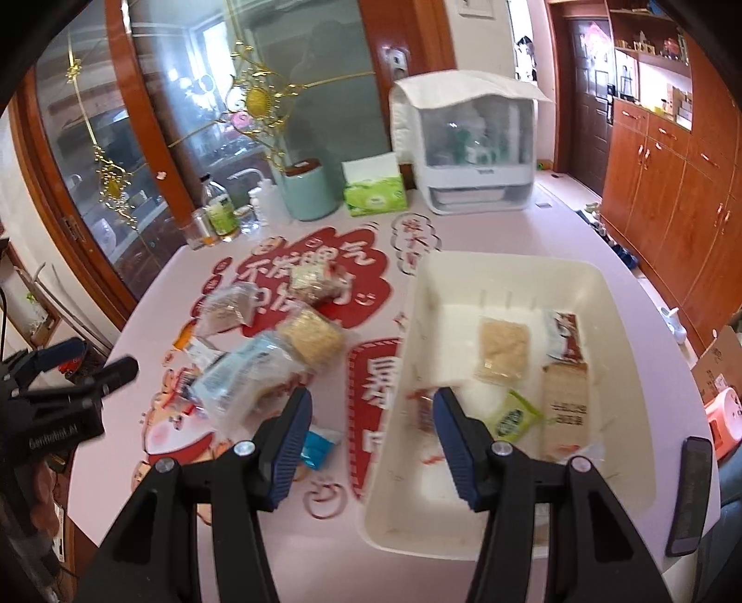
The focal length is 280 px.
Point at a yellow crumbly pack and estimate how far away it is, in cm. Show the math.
Position in the image: (313, 341)
Endpoints: (295, 352), (328, 320)
Span in pixels = sqrt((328 - 295)^2 + (352 - 320)^2) = 46 px
True span: about 6.2 cm
Depth = focal length * true span / span in pixels = 280 * 6.2 / 46 = 37.7 cm
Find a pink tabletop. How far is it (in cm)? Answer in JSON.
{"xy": [534, 223], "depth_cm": 49.6}
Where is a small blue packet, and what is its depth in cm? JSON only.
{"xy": [318, 445], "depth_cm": 27.2}
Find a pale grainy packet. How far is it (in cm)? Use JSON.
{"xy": [230, 309], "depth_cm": 41.6}
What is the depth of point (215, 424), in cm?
29.3
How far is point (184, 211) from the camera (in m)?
0.680
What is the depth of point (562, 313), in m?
0.327
